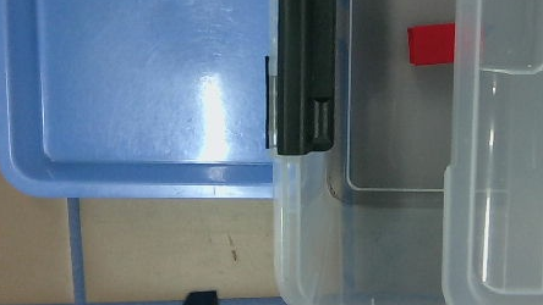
Question: Would lining up on the box located at <311, 278> mean heading right?
Answer: no

Question: how far ahead along the gripper direction is the box located at <311, 278>
Answer: around 17.0 cm

